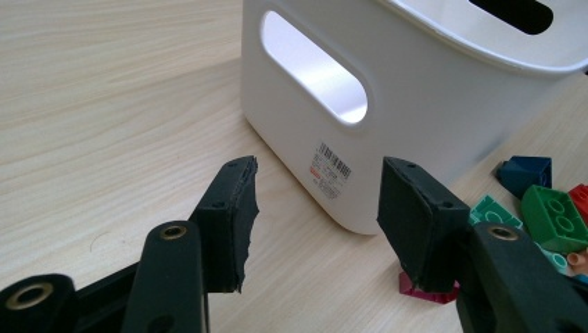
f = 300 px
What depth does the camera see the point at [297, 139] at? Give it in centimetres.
19.4 centimetres
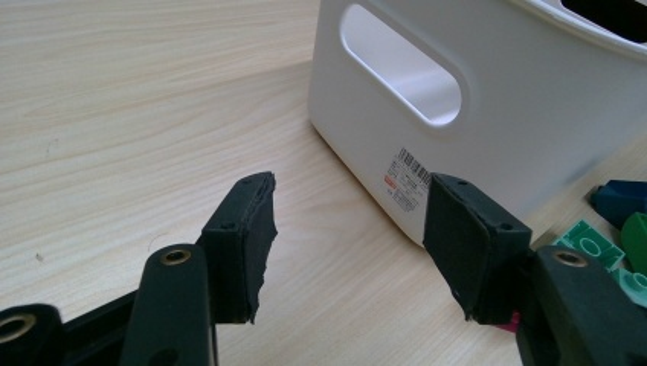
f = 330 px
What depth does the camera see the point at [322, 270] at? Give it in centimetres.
19.3 centimetres
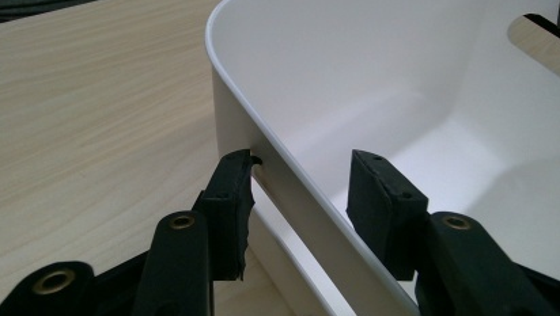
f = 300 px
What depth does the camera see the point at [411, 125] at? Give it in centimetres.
28.4 centimetres
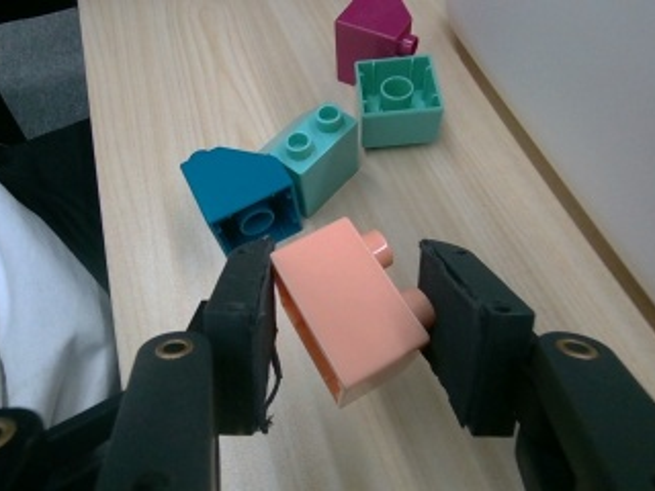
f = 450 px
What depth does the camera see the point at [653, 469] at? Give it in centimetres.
4.8 centimetres
